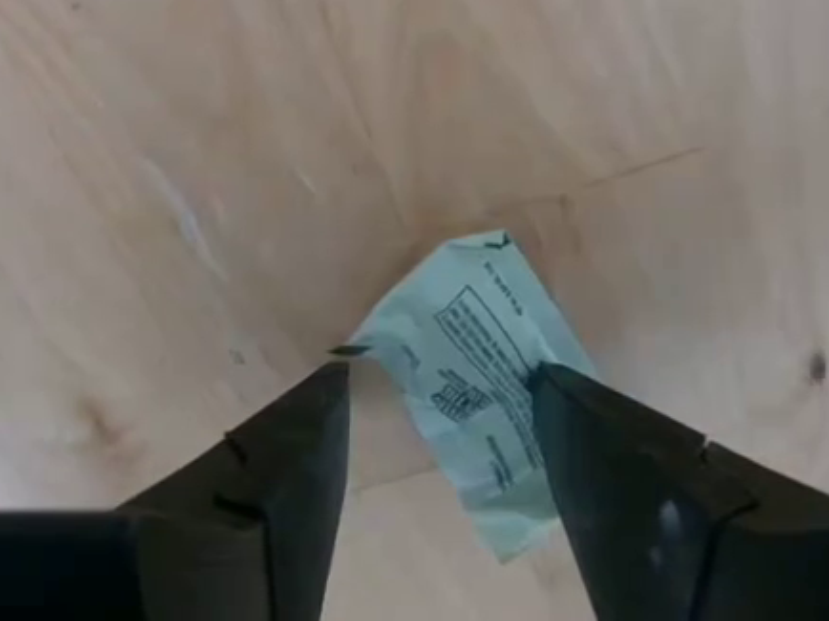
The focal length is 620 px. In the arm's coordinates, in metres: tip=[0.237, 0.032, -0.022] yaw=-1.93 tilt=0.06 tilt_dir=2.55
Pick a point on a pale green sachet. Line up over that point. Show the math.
Pale green sachet: at (491, 402)
Going straight down, the gripper lands at: (445, 385)
Offset right in the image ≈ 0.008 m
Offset up in the image ≈ 0.001 m
Image right, in the arm's axes = (cos(yaw), sin(yaw)) = (cos(-1.93), sin(-1.93)) = (-0.352, -0.936)
Image up, in the arm's axes = (-sin(yaw), cos(yaw)) = (0.936, -0.352)
Move = offset right × image right + offset up × image up = 0.008 × (-0.352, -0.936) + 0.001 × (0.936, -0.352) = (-0.002, -0.008) m
New position = tip + move = (0.237, 0.032) + (-0.002, -0.008) = (0.235, 0.024) m
Distance to move = √((-0.002)² + (-0.008)²) = 0.008 m
Lined up already (within 0.02 m)? 0.008 < 0.02, so yes
